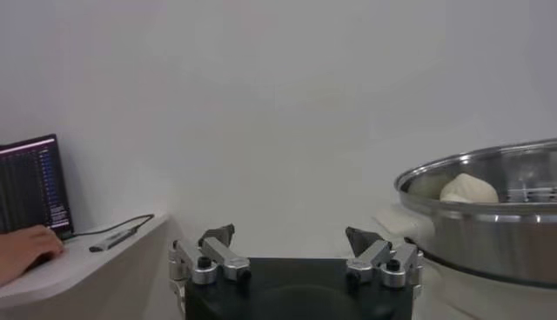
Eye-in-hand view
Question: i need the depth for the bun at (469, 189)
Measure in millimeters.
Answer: Maybe 417 mm.

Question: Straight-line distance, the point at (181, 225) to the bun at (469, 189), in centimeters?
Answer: About 61.2 cm.

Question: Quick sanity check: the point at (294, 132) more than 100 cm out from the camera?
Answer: Nope.

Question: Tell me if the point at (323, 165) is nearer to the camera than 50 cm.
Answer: Nope.

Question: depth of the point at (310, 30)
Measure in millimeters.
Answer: Roughly 645 mm from the viewpoint.

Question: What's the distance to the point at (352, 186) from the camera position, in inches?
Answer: The point at (352, 186) sits about 26.6 in away.

